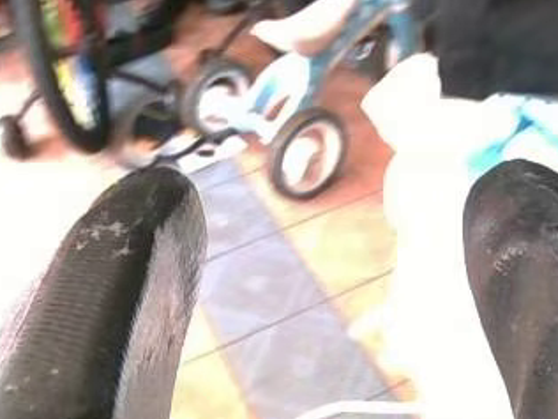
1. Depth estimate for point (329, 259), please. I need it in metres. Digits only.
1.155
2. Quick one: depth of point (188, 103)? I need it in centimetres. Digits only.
135.4
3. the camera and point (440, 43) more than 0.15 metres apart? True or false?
True.
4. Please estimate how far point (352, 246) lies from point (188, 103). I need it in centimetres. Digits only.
43.2
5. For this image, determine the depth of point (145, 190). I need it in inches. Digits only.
3.3
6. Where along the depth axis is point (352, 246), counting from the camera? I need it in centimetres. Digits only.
116.6
